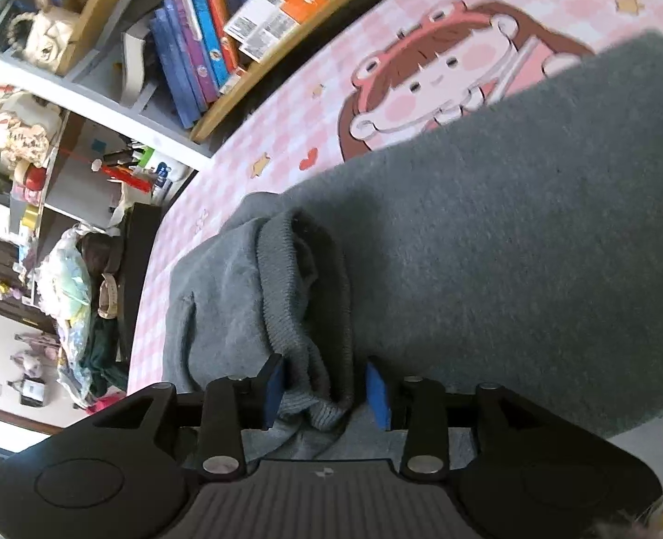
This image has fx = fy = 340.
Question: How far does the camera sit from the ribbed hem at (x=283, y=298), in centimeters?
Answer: 16.6 cm

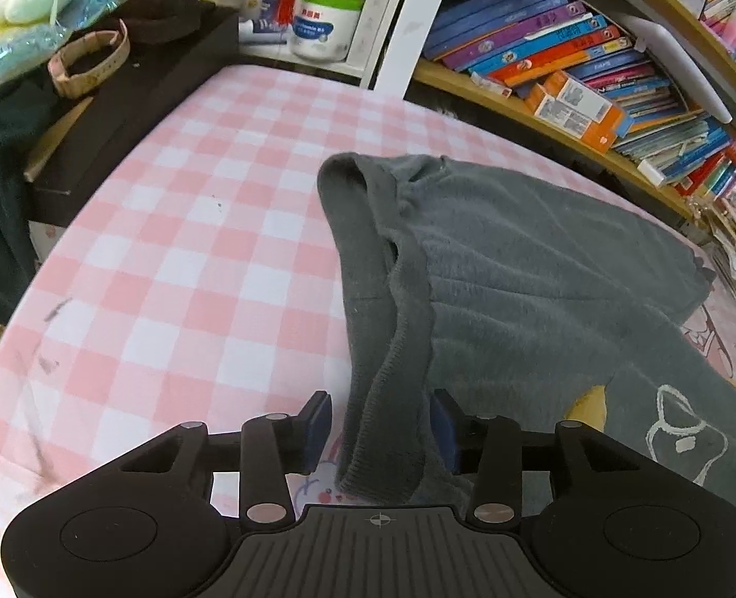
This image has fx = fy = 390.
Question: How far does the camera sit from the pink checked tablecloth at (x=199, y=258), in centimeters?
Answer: 21.6 cm

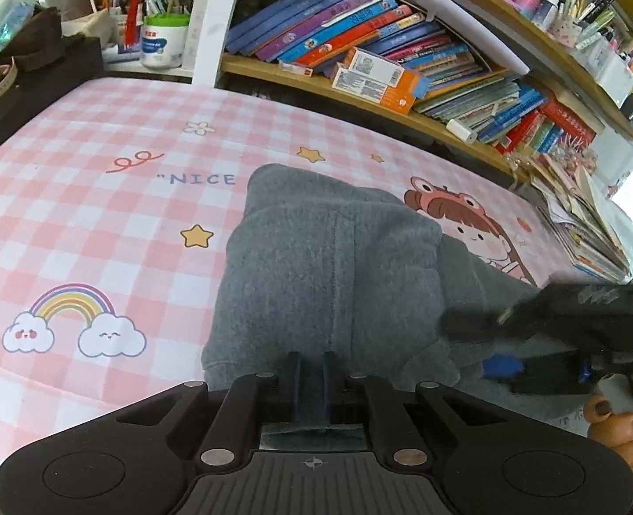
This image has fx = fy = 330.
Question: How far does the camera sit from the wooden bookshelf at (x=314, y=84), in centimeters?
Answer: 48.6 cm

